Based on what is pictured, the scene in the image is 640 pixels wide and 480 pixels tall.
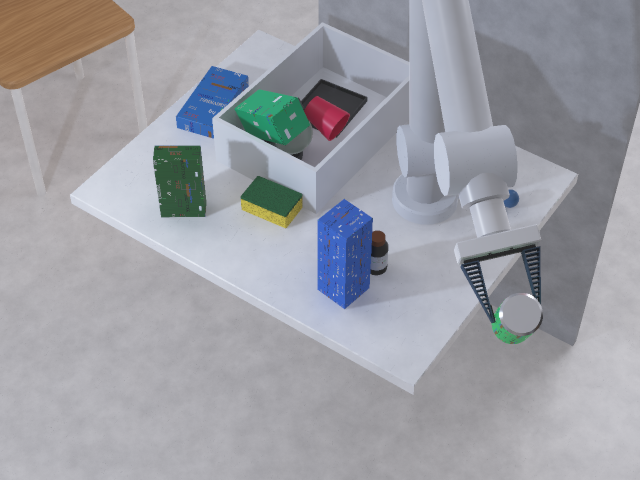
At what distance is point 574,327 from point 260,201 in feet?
3.986

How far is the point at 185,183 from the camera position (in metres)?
2.362

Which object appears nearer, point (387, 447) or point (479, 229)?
point (479, 229)

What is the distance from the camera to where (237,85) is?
8.676ft

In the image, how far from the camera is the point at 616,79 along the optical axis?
2638 millimetres

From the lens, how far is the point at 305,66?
2.663m

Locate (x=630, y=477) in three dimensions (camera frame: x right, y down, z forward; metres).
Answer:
(0.783, 0.599, 3.051)

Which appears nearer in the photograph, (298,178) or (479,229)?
(479,229)

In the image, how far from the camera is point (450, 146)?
74.29 inches

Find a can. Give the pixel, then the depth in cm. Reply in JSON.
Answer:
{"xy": [517, 318], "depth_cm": 182.5}

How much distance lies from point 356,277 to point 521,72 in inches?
32.00

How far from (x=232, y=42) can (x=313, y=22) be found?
29.9 cm

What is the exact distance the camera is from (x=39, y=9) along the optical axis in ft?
11.675

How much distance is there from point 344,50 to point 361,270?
625 mm

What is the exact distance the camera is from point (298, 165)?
2372 mm

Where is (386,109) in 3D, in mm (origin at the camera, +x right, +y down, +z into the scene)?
(137, -269, 2497)

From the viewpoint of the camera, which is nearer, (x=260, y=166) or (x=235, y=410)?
(x=260, y=166)

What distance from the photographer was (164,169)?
233.2 cm
